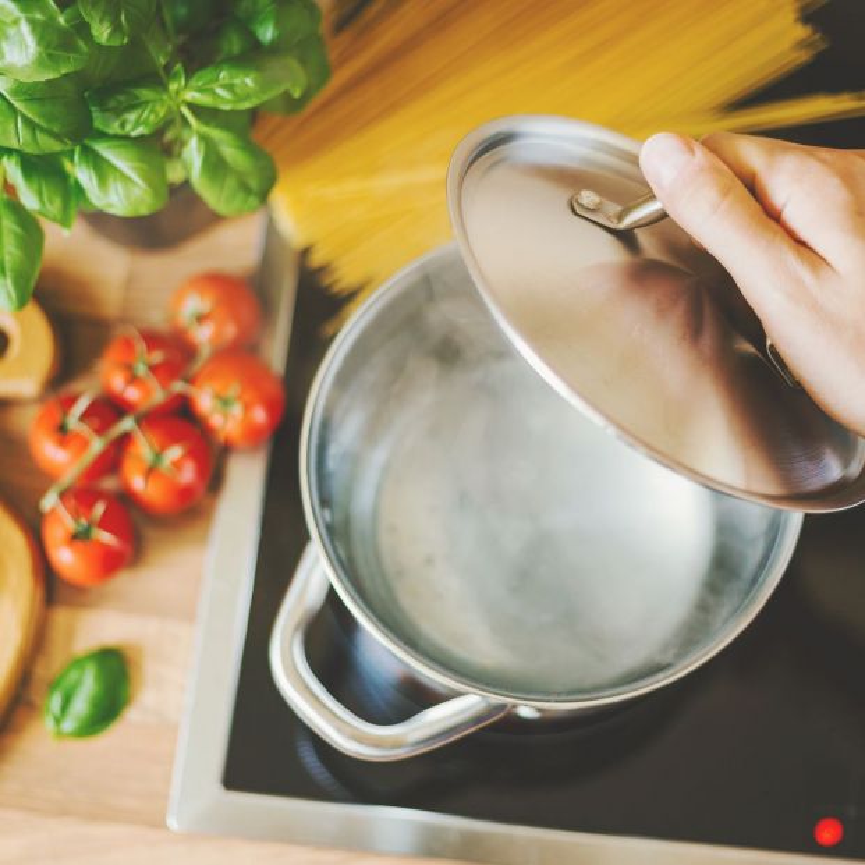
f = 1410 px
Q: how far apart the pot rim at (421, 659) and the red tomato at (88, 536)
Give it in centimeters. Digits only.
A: 18.1
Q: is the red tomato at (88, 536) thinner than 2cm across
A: Nope.
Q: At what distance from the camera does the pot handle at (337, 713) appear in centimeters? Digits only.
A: 59.2
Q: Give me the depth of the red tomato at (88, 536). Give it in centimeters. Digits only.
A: 65.7
